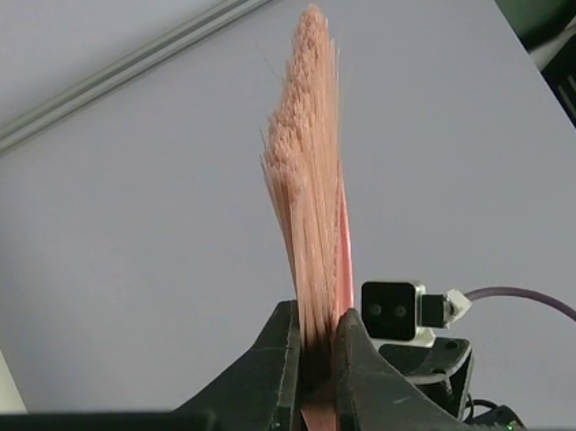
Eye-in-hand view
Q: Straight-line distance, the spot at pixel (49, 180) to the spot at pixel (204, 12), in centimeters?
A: It comes to 37.7 cm.
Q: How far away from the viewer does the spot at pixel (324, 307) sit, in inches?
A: It's about 5.2 in away.
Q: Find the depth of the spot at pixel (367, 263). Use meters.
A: That's 0.788 m.
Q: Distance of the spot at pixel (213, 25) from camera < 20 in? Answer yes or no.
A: No.
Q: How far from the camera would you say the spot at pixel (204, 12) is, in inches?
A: That's 34.9 in.
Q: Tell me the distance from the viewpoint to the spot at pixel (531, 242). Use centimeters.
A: Around 74.9 cm.
